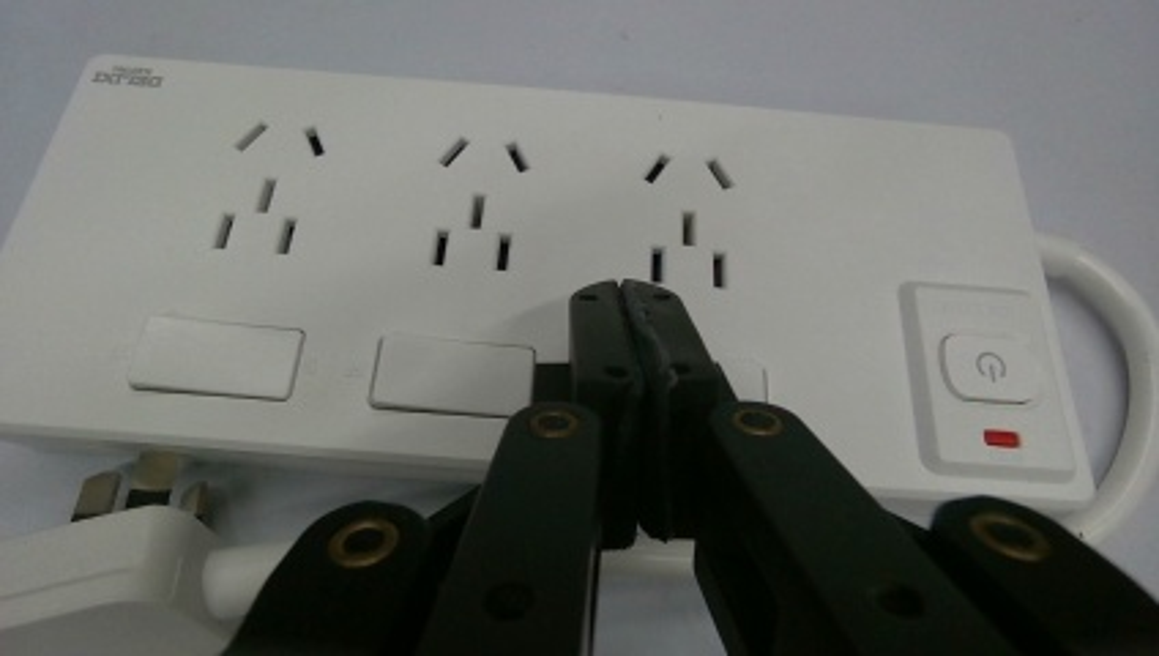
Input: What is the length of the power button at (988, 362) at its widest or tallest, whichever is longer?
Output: I'd put the power button at (988, 362) at 1.8 centimeters.
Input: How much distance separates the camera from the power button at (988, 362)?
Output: I'd estimate 11.2 centimeters.
